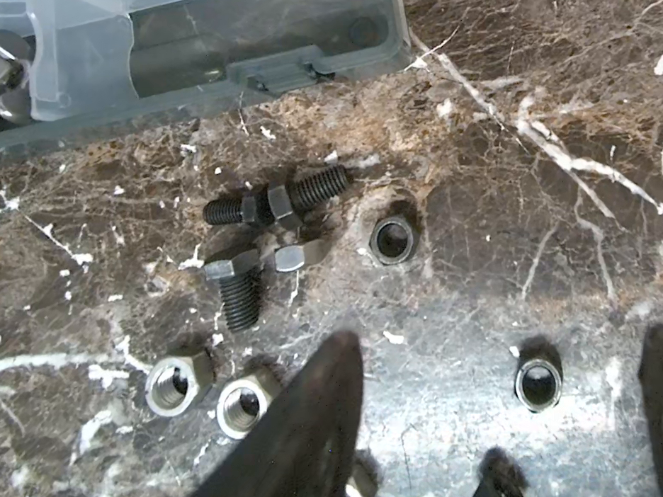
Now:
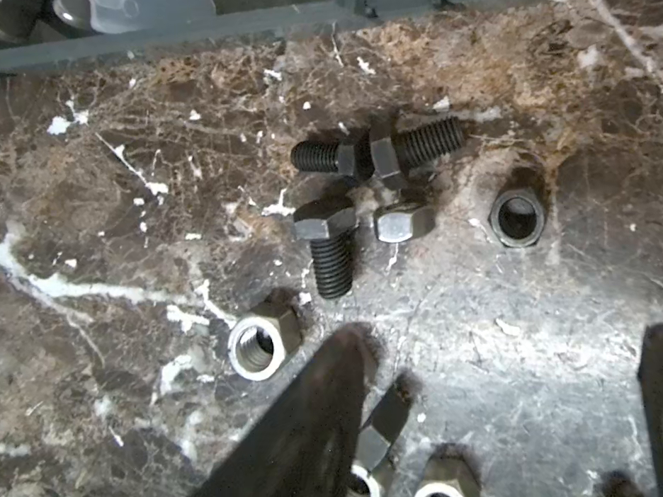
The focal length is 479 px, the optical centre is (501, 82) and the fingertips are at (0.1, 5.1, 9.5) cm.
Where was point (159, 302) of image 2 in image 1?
[81, 364]
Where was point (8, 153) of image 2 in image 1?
out of view
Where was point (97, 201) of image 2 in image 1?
[24, 278]
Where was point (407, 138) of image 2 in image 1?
[300, 185]
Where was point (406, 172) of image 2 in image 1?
[302, 215]
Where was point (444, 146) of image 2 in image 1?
[331, 189]
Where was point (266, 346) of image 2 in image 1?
[180, 387]
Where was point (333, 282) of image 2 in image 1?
[240, 316]
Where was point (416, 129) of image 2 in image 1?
[308, 178]
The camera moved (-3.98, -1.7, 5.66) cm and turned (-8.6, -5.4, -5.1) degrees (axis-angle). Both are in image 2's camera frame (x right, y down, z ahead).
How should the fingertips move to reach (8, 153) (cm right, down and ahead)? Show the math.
Same point in image 1: out of view, so can't triangulate
Estimated depth ≈ 21.9 cm
Right of the camera ≈ -22.7 cm
Down from the camera ≈ 3.1 cm
From the fingertips = (right, down, depth) - fingertips = (-22.7, 3.1, 21.9) - (0.1, 5.1, 9.5) = (-22.8, -2.0, 12.4) cm
Between the fingers? no
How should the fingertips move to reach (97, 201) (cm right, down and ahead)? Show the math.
Same point in image 1: (24, 278)
Lens distortion: small, but non-square pixels can throw off triangulation
Estimated depth ≈ 21.3 cm
Right of the camera ≈ -18.1 cm
Down from the camera ≈ 4.9 cm
From the fingertips = (right, down, depth) - fingertips = (-18.1, 4.9, 21.3) - (0.1, 5.1, 9.5) = (-18.2, -0.2, 11.8) cm
Between the fingers? no
